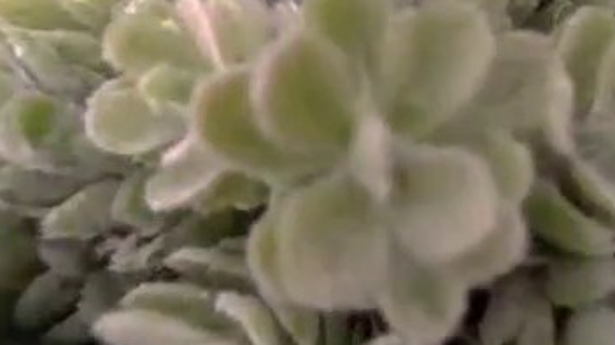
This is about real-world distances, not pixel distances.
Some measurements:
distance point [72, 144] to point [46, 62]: 11 mm
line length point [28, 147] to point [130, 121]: 14 mm
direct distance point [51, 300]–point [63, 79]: 26 mm
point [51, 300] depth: 72 mm
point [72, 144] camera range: 72 mm
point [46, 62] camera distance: 74 mm
